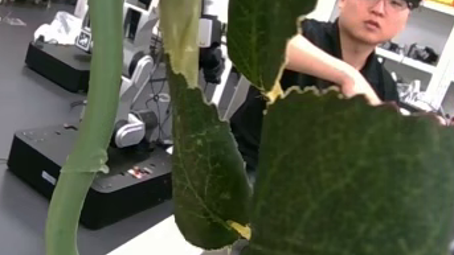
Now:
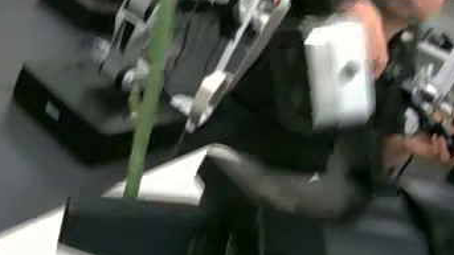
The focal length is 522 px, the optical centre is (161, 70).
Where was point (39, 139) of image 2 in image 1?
[38, 207]
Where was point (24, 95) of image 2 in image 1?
[19, 165]
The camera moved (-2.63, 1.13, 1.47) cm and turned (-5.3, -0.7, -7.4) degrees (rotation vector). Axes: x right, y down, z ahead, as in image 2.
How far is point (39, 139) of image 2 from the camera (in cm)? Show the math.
In image 1: (38, 207)
Lens distortion: small
With the camera's turn undone = (38, 207) rotated by (5.3, 0.7, 7.4) degrees = (34, 140)
Parallax in x = 34 − 39 = -5 px, too small to triangulate
Depth ≈ 226.1 cm
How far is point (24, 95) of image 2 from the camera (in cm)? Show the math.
In image 1: (19, 165)
Lens distortion: small
With the camera's turn undone = (19, 165) rotated by (5.3, 0.7, 7.4) degrees = (20, 97)
Parallax in x = 20 − 24 = -4 px, too small to triangulate
Depth ≈ 241.5 cm
